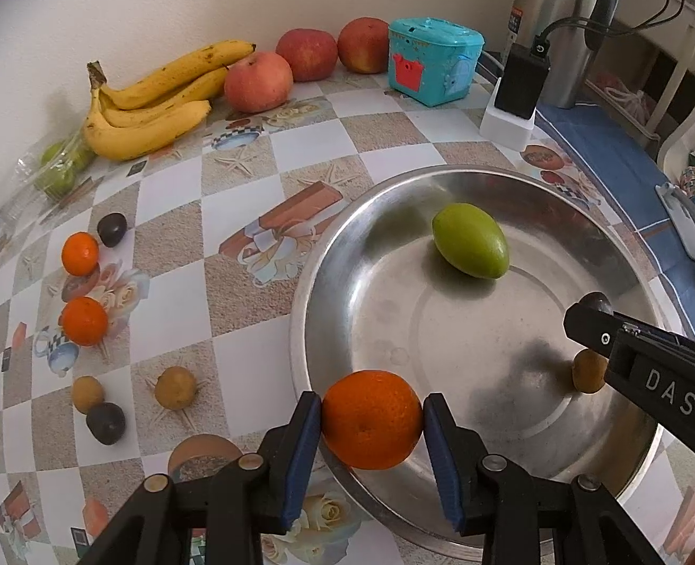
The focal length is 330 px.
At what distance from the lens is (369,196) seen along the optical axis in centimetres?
19.0

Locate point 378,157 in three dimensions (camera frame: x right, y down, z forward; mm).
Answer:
(25, -104, 256)

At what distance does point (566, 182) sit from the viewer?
0.809 feet

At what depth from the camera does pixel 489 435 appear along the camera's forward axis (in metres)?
0.150

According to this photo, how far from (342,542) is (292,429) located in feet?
0.311

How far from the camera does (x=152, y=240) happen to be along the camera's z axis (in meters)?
0.228

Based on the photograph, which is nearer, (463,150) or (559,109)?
(463,150)

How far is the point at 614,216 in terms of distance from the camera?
227 millimetres

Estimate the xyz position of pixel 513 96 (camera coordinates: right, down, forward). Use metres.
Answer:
(0.147, -0.175, 0.235)

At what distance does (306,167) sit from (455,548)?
0.269 meters

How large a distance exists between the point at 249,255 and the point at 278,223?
32 millimetres

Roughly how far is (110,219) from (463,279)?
27.7 centimetres

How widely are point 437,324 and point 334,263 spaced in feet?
0.227

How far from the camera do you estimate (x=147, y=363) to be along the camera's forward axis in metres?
0.179

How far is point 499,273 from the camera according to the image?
0.182 m

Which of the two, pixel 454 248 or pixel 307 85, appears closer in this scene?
pixel 454 248

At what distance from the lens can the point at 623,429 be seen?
5.10 inches

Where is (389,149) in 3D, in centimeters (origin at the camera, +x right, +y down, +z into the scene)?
(3.5, -11.4, 26.1)

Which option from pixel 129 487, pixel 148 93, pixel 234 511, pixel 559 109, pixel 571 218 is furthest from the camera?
pixel 559 109

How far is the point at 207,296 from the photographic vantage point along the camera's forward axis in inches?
7.87

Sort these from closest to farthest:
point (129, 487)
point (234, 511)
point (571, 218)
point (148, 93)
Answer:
1. point (234, 511)
2. point (129, 487)
3. point (571, 218)
4. point (148, 93)

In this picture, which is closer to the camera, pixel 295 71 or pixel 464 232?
pixel 464 232

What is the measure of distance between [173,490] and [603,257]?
0.876ft
